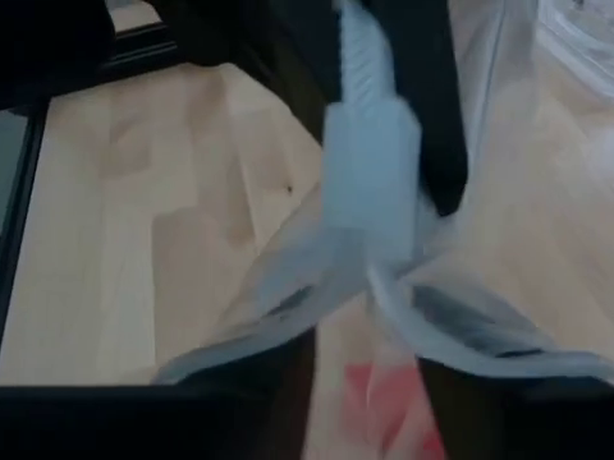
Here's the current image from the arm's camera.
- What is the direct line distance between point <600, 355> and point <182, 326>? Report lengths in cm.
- That's roughly 28.1 centimeters.
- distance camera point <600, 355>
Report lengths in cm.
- I'd say 25.1 centimeters.
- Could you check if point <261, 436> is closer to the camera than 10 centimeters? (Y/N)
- Y
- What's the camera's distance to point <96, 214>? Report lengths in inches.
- Somewhere near 15.2 inches.
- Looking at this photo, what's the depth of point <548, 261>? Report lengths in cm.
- The camera is 29.2 centimeters from point <548, 261>.
